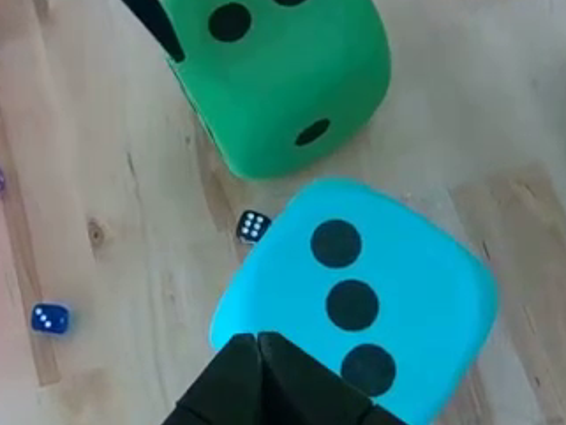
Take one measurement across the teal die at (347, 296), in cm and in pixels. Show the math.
Actual span ≈ 7.9 cm
Edge pixels: (252, 249), (473, 359)
Apparent span = √((473 − 252)² + (359 − 249)²) = 247 px
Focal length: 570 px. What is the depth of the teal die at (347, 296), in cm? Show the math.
Distance = focal length × actual span ÷ apparent span = 570 × 7.9 ÷ 247 = 18.2 cm
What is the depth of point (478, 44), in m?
0.28
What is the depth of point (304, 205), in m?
0.20
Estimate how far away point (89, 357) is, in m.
0.28
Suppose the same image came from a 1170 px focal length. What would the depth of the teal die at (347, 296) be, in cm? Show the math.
Distance = focal length × actual span ÷ apparent span = 1170 × 7.9 ÷ 247 = 37.4 cm
